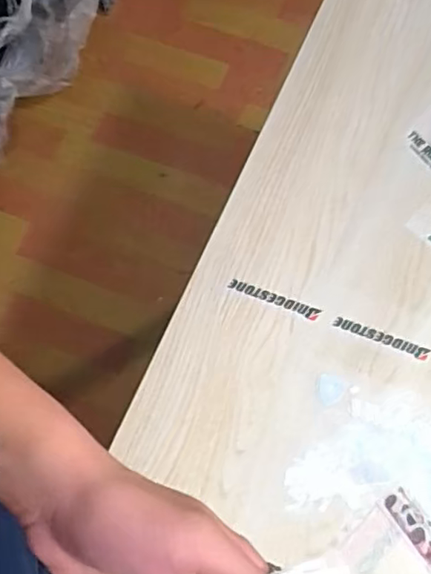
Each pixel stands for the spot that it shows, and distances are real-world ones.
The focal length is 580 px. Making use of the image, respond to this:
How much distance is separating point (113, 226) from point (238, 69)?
0.51m

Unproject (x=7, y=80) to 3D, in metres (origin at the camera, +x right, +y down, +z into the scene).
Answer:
(-0.450, -0.443, 1.296)

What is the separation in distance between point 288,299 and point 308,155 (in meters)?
0.16

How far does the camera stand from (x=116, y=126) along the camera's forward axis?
1541mm

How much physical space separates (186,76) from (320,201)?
1040 mm

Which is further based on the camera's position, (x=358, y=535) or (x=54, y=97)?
(x=54, y=97)

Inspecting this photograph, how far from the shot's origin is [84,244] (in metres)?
1.47

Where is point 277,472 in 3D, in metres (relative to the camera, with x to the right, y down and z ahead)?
(0.058, 0.174, 0.532)

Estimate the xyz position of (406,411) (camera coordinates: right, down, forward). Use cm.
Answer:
(18.2, 11.9, 54.4)

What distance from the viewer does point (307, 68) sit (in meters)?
0.69

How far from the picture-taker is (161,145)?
1523mm

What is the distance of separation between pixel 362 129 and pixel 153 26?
1.11 meters

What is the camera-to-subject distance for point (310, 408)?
1.798 ft

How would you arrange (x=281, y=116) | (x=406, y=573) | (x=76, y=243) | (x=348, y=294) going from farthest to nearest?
(x=76, y=243) > (x=281, y=116) > (x=348, y=294) > (x=406, y=573)

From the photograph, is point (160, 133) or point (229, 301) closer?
point (229, 301)

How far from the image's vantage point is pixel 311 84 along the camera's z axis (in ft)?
2.21

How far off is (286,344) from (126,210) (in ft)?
3.28

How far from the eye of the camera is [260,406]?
0.55 meters

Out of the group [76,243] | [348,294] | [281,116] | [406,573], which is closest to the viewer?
[406,573]

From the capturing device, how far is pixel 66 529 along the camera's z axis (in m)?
0.24

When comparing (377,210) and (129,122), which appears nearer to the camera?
(377,210)

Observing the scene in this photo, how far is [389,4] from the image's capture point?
27.35 inches

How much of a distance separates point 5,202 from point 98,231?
24.4 centimetres
